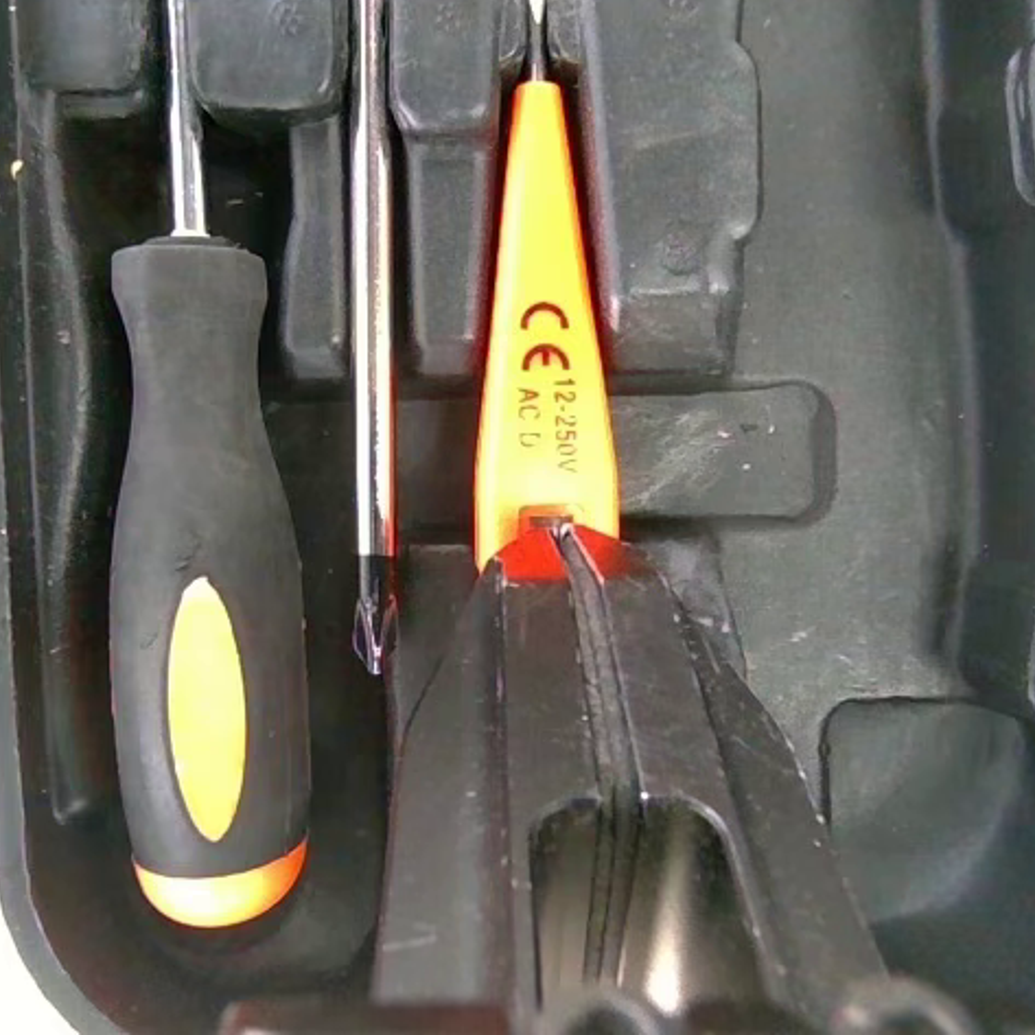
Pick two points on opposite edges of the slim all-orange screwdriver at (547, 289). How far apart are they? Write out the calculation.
True size ~ 5.0 cm
Opposite edges: (547, 82), (547, 513)
Size in the image = 513 - 82 = 431 px
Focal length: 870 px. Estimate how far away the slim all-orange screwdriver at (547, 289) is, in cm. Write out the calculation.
Depth = focal length * true size / size in the image = 870 * 5.0 / 431 = 10.1 cm
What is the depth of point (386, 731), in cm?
11.1
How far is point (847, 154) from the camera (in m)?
0.11
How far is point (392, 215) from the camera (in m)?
0.10
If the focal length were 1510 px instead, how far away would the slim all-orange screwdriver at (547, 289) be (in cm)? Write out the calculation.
Depth = focal length * true size / size in the image = 1510 * 5.0 / 431 = 17.5 cm
